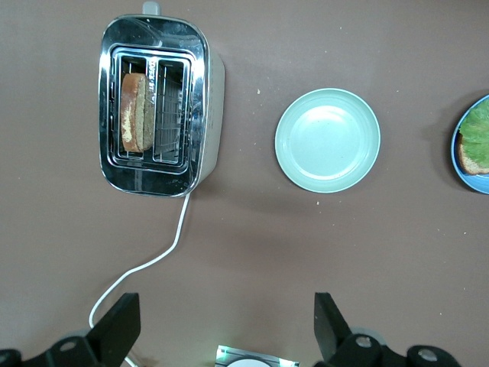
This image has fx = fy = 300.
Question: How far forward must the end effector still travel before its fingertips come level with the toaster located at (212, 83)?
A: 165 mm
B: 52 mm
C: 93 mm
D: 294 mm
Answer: D: 294 mm

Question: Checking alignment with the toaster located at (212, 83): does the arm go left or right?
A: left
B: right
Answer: A: left

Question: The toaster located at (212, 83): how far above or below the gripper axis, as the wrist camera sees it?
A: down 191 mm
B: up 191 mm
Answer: B: up 191 mm

